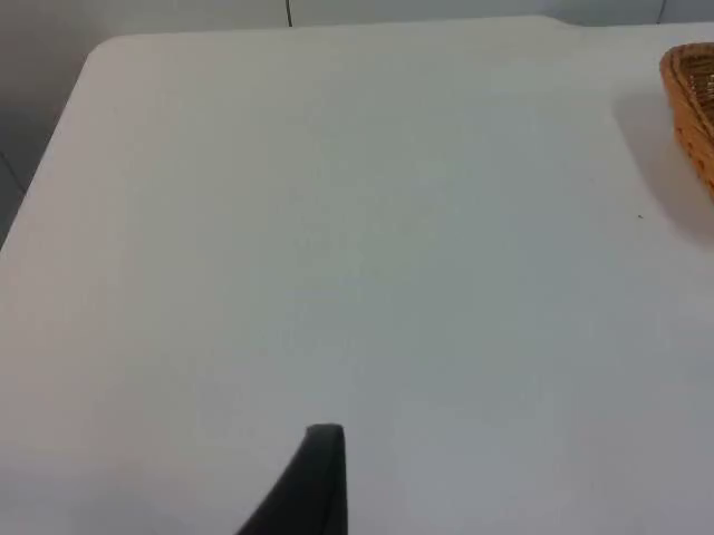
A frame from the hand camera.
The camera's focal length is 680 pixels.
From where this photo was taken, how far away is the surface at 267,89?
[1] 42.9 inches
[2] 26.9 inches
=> 2
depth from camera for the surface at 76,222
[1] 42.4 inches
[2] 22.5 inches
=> 2
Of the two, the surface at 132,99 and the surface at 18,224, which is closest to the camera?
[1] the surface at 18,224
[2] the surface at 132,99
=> 1
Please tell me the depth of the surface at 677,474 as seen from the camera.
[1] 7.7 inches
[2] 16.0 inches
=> 2
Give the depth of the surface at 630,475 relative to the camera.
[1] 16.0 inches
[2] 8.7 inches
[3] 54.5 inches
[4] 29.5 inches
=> 1
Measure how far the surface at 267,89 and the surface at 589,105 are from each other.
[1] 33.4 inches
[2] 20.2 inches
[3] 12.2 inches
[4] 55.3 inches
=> 3
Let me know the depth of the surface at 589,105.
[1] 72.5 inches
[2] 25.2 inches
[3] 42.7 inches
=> 2
